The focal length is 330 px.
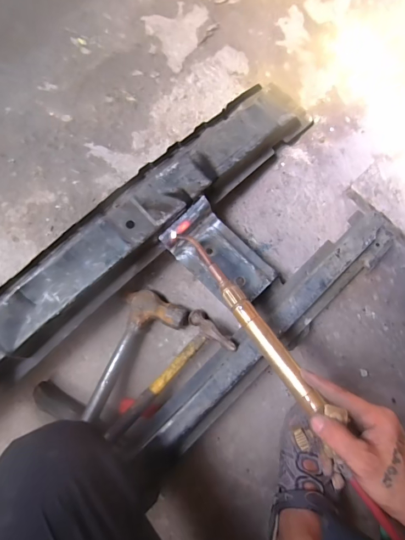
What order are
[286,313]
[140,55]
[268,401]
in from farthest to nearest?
[140,55], [268,401], [286,313]

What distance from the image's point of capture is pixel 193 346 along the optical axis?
538mm

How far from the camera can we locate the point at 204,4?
0.70 metres

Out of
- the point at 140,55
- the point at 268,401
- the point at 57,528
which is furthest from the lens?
the point at 140,55

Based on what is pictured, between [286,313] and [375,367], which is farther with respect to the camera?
[375,367]

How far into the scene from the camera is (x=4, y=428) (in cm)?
55.6

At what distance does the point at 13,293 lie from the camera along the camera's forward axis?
18.94 inches

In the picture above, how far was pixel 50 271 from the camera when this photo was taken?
0.49 m

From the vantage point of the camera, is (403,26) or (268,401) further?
(403,26)

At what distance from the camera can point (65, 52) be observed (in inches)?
26.43

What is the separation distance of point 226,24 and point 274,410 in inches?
29.99

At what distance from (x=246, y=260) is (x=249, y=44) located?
0.48 meters

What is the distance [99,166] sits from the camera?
0.64 meters

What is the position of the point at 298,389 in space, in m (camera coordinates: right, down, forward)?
(0.109, 0.136, 0.380)

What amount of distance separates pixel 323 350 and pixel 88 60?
718 millimetres

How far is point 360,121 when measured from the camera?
0.66m

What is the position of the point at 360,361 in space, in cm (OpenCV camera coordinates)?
(28.0, 16.2, 59.1)

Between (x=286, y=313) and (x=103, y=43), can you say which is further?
(x=103, y=43)

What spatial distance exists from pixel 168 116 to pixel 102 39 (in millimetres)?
215

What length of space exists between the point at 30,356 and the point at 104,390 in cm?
12.4

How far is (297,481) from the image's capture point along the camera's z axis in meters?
0.50

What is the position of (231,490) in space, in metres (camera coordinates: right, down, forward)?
(0.049, 0.367, 0.556)

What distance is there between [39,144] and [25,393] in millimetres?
455
